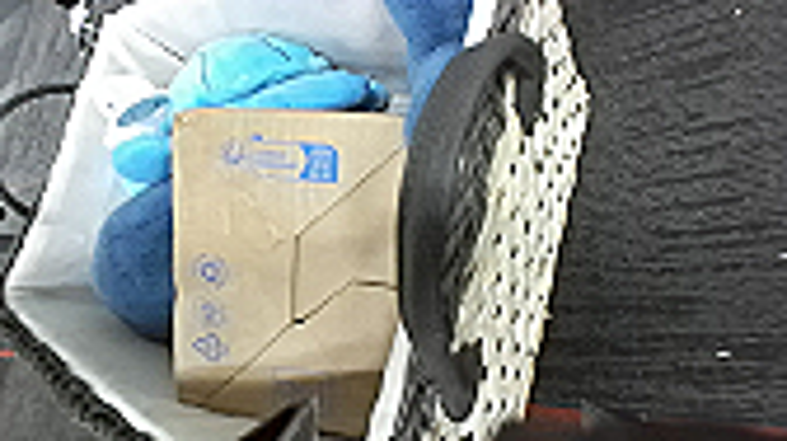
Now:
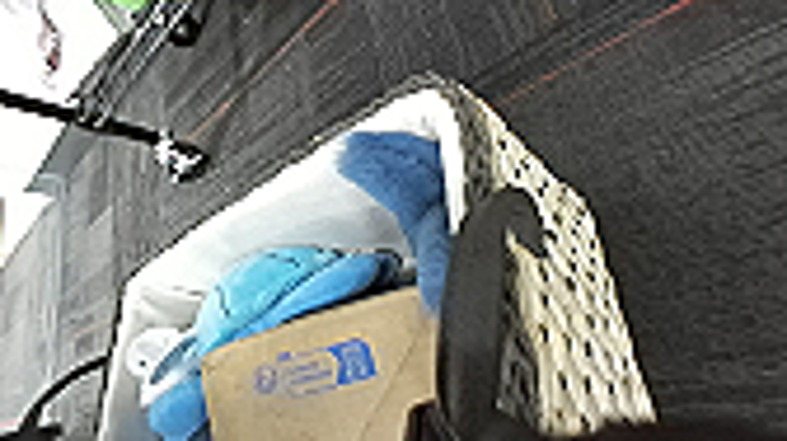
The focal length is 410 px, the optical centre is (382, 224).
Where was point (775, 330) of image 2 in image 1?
[616, 289]
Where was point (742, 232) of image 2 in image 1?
[614, 192]
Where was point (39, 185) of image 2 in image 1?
out of view
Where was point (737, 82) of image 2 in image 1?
[648, 49]
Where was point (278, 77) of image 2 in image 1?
out of view
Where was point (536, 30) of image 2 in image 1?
out of view
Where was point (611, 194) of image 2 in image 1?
hidden
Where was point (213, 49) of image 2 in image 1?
out of view
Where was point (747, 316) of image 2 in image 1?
[596, 273]
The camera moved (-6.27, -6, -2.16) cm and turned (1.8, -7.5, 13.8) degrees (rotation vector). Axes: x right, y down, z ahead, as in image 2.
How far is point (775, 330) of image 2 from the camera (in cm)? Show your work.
Match in image 1: (616, 289)
Lens distortion: small
With the camera's turn undone = (616, 289) rotated by (-1.8, 7.5, -13.8) degrees = (706, 239)
Shift in y = 239 − 330 = -91 px
Pixels from centre = 239 − 224 = 15 px
Depth = (focal length × move down − pixels from centre × move ahead) / shift = (410 × (-6) − 15 × (-2.16)) / (-91) = (-2460 − (-32.4)) / (-91) = -2427.6 / (-91) = 26.7 cm
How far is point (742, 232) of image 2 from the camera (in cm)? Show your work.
Match in image 1: (614, 192)
Lens distortion: small
With the camera's turn undone = (614, 192) rotated by (-1.8, 7.5, -13.8) degrees = (675, 137)
Shift in y = 137 − 232 = -95 px
Pixels from centre = 137 − 224 = -87 px
Depth = (focal length × move down − pixels from centre × move ahead) / shift = (410 × (-6) − (-87) × (-2.16)) / (-95) = (-2460 − 187.92) / (-95) = -2647.92 / (-95) = 27.9 cm
